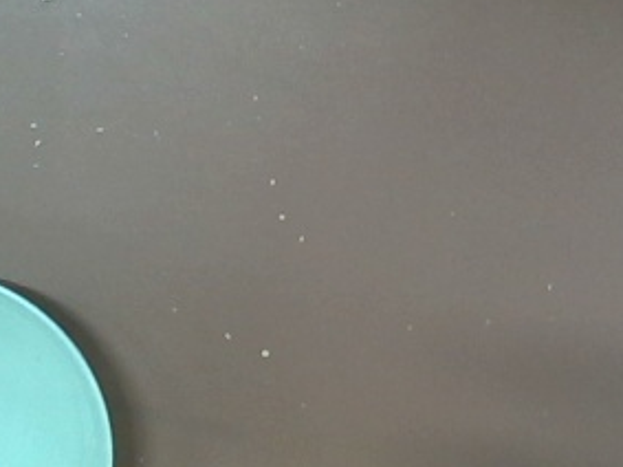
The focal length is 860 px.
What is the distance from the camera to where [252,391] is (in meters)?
0.490

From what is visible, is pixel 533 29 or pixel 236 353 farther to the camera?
pixel 236 353

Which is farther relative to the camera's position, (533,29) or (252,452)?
(252,452)

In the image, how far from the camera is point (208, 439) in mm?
495

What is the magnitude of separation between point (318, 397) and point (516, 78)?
0.690ft

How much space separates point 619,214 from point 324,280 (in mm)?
169

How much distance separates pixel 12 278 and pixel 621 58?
358 mm

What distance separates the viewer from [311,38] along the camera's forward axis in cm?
46.8

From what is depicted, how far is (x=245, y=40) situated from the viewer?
0.472 metres

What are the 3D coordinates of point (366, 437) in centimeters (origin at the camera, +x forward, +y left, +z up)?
(48.5, -3.2, -11.6)

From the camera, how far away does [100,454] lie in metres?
0.482

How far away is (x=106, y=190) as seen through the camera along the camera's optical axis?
48.7 centimetres

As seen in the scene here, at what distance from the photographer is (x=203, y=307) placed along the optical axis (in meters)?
0.488

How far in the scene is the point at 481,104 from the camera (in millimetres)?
462

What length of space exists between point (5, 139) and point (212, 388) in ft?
0.578

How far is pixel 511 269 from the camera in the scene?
1.537 feet

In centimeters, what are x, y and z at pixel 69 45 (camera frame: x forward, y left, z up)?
(48.1, 12.8, 10.2)

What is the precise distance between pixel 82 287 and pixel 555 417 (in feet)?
0.902

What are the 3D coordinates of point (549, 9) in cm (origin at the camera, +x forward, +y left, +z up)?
(45.4, -13.0, 12.3)

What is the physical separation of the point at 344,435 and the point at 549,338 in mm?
128
